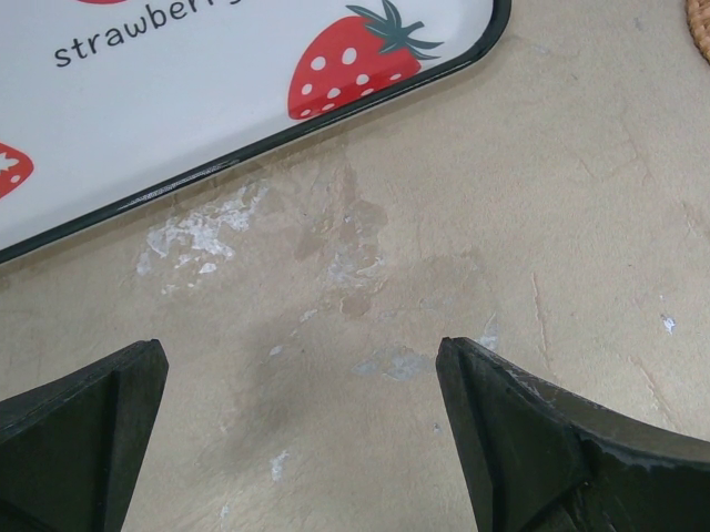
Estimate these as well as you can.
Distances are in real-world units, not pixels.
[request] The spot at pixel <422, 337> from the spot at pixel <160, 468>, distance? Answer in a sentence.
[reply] The spot at pixel <422, 337> and the spot at pixel <160, 468> sit about 5.3 inches from each other.
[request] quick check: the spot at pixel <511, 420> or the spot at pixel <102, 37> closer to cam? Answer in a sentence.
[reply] Of the spot at pixel <511, 420> and the spot at pixel <102, 37>, nearest the camera position is the spot at pixel <511, 420>.
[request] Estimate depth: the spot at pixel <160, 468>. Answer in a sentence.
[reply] Measured from the camera, the spot at pixel <160, 468> is 8.4 inches away.
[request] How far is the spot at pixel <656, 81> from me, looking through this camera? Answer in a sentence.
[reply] The distance from the camera to the spot at pixel <656, 81> is 9.9 inches.
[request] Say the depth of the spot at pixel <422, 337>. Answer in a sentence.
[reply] As far as I can tell, the spot at pixel <422, 337> is 8.9 inches from the camera.
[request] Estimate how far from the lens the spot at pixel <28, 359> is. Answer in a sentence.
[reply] From where the picture was taken, the spot at pixel <28, 359> is about 8.7 inches away.
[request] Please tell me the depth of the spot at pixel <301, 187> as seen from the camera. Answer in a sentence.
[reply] The scene depth at the spot at pixel <301, 187> is 9.4 inches.
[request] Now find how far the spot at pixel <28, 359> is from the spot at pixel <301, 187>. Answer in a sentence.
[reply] The distance of the spot at pixel <301, 187> from the spot at pixel <28, 359> is about 6.2 inches.
